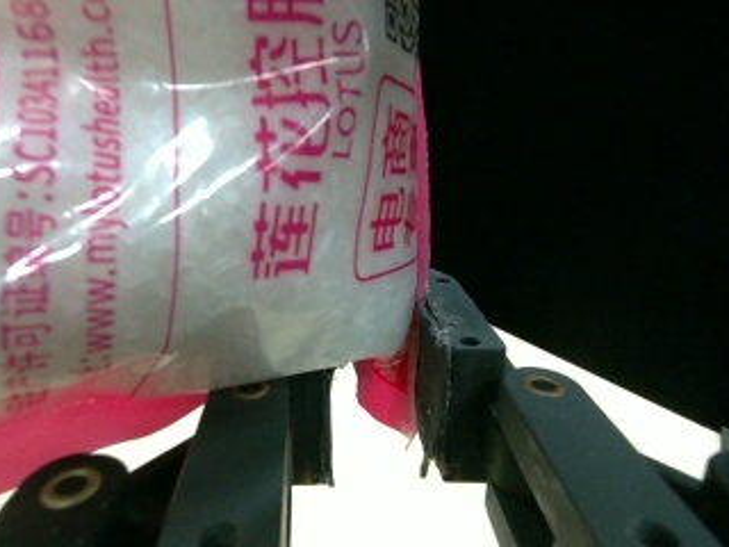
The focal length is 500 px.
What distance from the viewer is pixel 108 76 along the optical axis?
0.163ft

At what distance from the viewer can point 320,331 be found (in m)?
0.07

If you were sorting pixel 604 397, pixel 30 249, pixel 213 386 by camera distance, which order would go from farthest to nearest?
pixel 604 397 > pixel 213 386 > pixel 30 249

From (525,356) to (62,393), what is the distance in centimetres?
29.4

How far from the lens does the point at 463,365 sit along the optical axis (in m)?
0.07

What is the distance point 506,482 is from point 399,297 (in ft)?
0.10

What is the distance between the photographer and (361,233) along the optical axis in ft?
0.22

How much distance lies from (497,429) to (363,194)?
0.04m

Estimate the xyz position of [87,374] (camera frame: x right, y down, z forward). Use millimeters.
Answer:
(-34, 13, 58)

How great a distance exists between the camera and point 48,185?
4.8 centimetres

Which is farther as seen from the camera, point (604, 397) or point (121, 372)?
point (604, 397)

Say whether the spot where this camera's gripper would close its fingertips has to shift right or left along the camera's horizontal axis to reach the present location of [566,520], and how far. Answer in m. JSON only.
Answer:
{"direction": "right", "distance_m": 0.021}

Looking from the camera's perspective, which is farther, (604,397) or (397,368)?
(604,397)

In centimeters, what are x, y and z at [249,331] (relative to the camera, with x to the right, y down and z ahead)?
(-1.5, 0.8, 6.5)

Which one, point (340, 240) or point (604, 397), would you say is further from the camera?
point (604, 397)

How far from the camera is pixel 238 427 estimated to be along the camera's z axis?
0.203 feet

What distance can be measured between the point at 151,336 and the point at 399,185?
3.8cm

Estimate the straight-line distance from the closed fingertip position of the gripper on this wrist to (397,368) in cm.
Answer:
2.8

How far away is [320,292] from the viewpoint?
0.221 feet

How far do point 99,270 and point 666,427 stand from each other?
0.32 meters

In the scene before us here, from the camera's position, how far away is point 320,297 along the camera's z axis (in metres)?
0.07

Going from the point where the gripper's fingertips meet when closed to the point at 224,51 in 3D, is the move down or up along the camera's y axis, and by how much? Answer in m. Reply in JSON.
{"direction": "up", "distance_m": 0.032}

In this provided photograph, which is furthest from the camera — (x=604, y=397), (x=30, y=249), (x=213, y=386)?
(x=604, y=397)

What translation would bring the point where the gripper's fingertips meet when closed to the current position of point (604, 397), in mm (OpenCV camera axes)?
(138, 64, 182)

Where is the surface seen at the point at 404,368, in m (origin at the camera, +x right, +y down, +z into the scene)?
(0.007, 0.017, 0.088)

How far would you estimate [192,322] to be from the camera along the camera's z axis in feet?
0.20
